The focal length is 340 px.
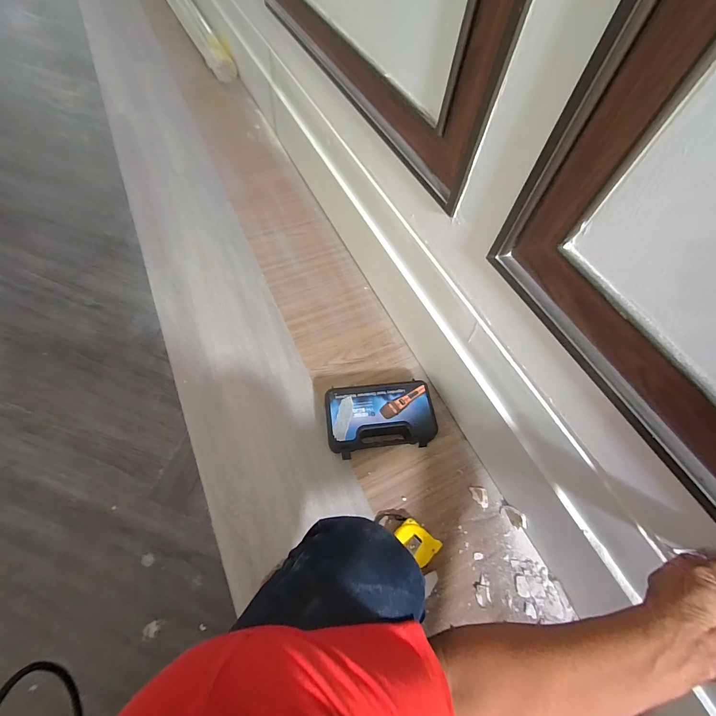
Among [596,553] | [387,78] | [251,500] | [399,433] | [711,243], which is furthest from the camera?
[399,433]

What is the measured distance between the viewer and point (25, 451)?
73.8 cm

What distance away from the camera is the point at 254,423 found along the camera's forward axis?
786 mm

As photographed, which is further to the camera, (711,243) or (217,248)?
(217,248)

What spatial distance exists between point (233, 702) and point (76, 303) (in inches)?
41.34

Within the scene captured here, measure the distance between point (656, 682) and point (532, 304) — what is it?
1.356ft

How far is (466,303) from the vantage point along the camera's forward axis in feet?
2.092

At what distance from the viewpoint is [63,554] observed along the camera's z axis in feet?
2.087

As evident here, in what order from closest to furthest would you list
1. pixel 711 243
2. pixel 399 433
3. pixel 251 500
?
1. pixel 711 243
2. pixel 251 500
3. pixel 399 433

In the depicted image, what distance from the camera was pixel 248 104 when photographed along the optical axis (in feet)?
4.679

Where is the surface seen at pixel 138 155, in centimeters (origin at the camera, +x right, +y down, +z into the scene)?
(-78.6, -72.6, 120.7)

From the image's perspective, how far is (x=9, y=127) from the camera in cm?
124.2

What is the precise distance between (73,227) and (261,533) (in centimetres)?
107.1

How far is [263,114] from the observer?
138.0 centimetres

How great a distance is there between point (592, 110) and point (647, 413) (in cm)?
33.6

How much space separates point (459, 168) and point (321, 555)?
0.571 metres

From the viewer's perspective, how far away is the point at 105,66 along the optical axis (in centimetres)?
147.2

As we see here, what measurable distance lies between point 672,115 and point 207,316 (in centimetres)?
92.6

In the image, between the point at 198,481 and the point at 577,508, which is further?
the point at 198,481

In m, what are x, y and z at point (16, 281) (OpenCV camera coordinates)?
(-0.925, -0.207, 0.913)

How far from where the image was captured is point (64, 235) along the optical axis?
101.3 centimetres

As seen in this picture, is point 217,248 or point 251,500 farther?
point 217,248

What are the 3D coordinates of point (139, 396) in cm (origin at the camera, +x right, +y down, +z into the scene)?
(-54.3, 9.5, 83.9)
